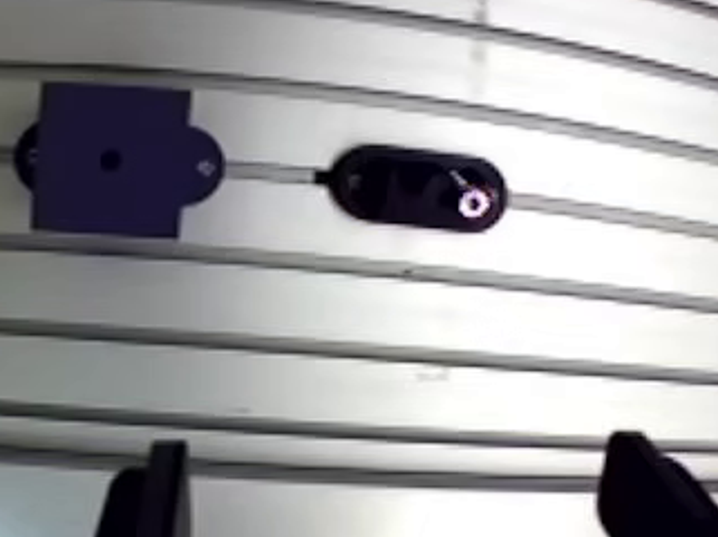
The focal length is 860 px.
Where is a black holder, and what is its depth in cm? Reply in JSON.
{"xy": [390, 184], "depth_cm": 47.9}
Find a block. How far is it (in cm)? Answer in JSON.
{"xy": [162, 184], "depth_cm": 41.3}
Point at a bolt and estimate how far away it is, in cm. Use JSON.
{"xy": [477, 202], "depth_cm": 44.9}
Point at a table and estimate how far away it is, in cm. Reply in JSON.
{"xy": [267, 390], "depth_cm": 51.2}
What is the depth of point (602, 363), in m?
0.528
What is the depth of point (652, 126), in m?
0.493
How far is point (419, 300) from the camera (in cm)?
50.7
